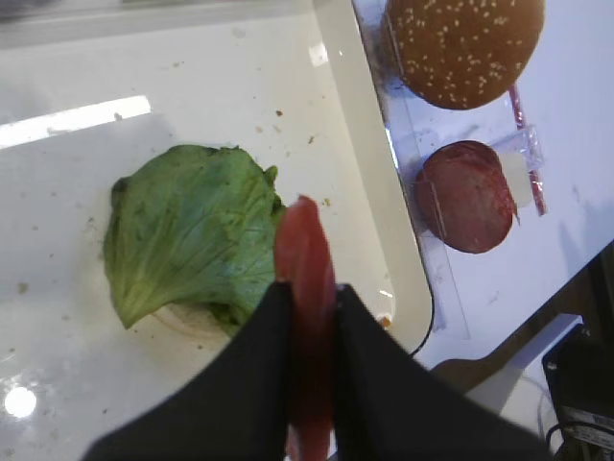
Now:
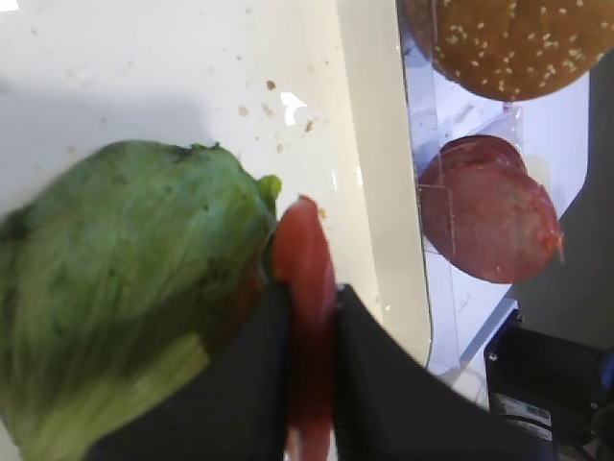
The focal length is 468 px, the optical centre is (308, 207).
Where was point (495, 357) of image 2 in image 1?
[554, 367]
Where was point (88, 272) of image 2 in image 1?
[156, 208]
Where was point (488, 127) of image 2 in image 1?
[497, 143]
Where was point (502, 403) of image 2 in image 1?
[570, 416]
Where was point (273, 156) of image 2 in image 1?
[283, 159]
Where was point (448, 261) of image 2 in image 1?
[443, 243]
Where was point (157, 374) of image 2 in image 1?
[193, 269]
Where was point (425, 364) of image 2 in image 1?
[429, 327]
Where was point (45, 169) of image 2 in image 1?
[137, 160]
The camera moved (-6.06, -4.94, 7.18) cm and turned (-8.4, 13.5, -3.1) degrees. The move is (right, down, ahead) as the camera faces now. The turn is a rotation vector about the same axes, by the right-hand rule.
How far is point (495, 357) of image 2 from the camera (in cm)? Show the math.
Match in image 1: (554, 367)
Lens distortion: small
Corrected for the turn = (554, 367) rotated by (8.4, -13.5, 3.1) degrees = (414, 292)
Shift in x = 414 - 495 = -81 px
Pixels from centre = 414 - 308 = 106 px
Depth = (focal length * move right - pixels from centre * move ahead) / shift = (468 * (-6.06) - 106 * 7.18) / (-81) = (-2836.08 - 761.08) / (-81) = -3597.16 / (-81) = 44.4 cm
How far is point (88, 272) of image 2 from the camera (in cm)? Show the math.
Match in image 1: (156, 208)
Lens distortion: small
Corrected for the turn = (156, 208) rotated by (8.4, -13.5, 3.1) degrees = (20, 122)
Shift in y = 122 - 272 = -150 px
Pixels from centre = 122 - 207 = -85 px
Depth = (focal length * move down - pixels from centre * move ahead) / shift = (468 * (-4.94) - (-85) * 7.18) / (-150) = (-2311.92 - (-610.3)) / (-150) = -1701.62 / (-150) = 11.3 cm
